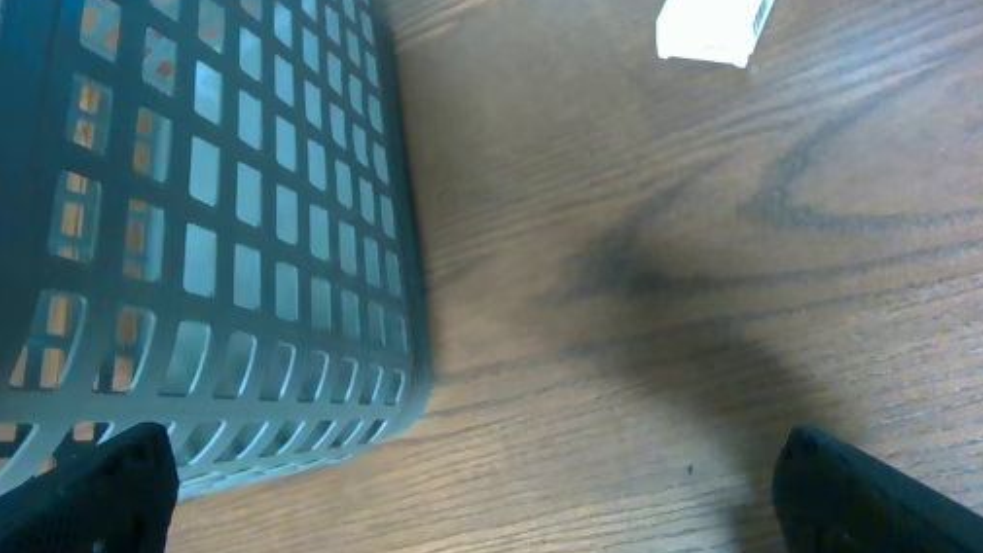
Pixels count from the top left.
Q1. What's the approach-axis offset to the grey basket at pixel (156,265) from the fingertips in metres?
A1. 0.098 metres

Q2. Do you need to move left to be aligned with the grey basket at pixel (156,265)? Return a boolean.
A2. true

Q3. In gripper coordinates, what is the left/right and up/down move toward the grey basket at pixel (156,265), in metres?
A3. left: 0.095 metres and down: 0.021 metres

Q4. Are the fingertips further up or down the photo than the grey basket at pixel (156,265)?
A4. down

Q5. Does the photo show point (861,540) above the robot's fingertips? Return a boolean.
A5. false

